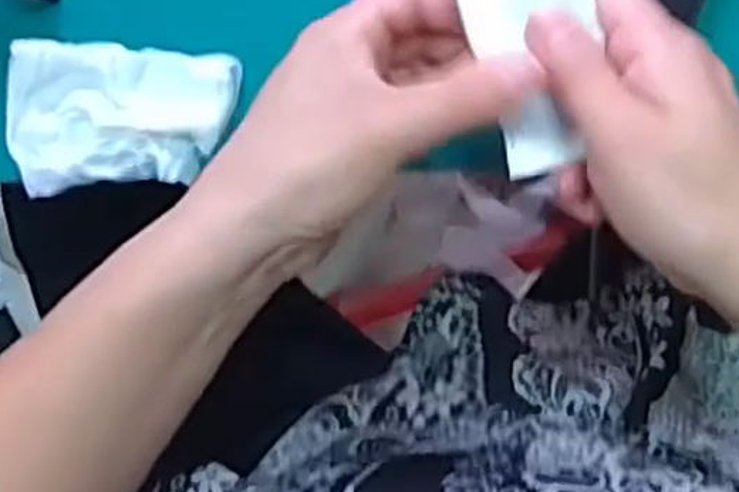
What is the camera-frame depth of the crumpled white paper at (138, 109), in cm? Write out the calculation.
Opposite edges: (5, 106), (236, 106)
Actual size across the line of sight: about 9.8 cm
Apparent size = 236 - 5 = 231 px
Focal length: about 970 px
Depth = focal length * actual size / apparent size = 970 * 9.8 / 231 = 41.2 cm
